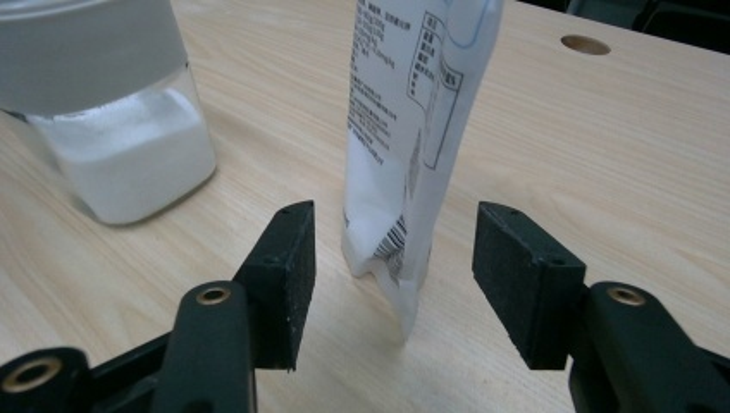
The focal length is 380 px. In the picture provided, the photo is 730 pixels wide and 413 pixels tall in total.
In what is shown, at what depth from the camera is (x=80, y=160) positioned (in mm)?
157

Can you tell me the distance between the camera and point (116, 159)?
0.537 feet

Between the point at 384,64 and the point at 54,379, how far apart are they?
4.44 inches

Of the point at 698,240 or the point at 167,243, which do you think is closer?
the point at 167,243

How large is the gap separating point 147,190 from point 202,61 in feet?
0.578

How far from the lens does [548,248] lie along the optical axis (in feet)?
0.249

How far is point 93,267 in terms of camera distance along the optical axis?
171mm

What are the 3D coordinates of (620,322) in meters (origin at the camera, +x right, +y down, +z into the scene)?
(0.042, 0.019, 0.060)

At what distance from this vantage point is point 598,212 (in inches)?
8.52

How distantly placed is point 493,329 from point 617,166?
16.2cm

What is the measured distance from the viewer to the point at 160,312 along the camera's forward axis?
0.159 metres

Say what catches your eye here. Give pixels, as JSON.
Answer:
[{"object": "pouch", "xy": [414, 129]}]

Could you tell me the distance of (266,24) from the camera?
373 mm

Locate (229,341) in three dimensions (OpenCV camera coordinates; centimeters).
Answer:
(-2.0, 2.0, 5.6)

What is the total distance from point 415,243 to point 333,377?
67 mm

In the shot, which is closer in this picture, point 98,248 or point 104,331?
point 104,331

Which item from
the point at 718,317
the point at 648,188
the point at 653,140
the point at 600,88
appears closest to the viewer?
the point at 718,317

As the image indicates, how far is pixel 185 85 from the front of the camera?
17.6 cm
